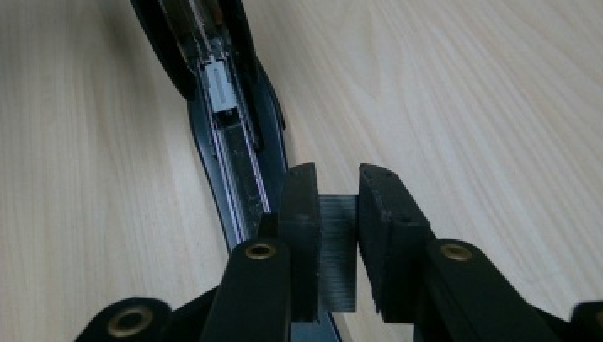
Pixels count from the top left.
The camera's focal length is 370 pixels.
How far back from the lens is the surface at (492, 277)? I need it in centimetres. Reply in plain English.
From where the picture was taken, the surface at (492, 277) is about 6.3cm away.
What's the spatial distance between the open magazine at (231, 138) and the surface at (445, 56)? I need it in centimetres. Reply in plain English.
Measured in 3D, the distance from the open magazine at (231, 138) to the surface at (445, 56) is 14.7cm.
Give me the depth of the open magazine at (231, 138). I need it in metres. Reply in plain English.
In camera coordinates, the open magazine at (231, 138) has a depth of 0.181m.
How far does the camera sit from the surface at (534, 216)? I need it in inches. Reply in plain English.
The surface at (534, 216) sits 7.6in from the camera.
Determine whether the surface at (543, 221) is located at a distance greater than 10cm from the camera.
Yes
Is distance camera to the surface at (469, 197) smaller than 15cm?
No
